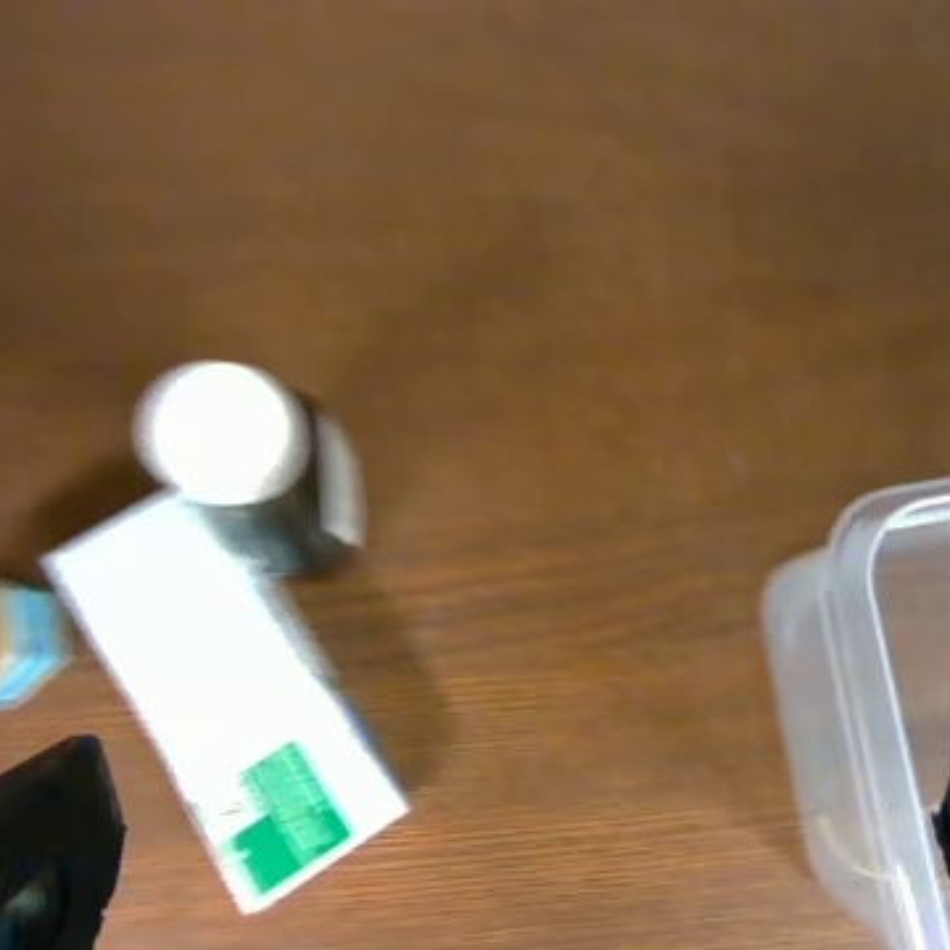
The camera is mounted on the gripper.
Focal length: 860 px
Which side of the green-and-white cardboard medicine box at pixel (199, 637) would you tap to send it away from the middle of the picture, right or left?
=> right
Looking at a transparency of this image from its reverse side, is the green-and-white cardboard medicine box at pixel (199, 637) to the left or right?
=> right
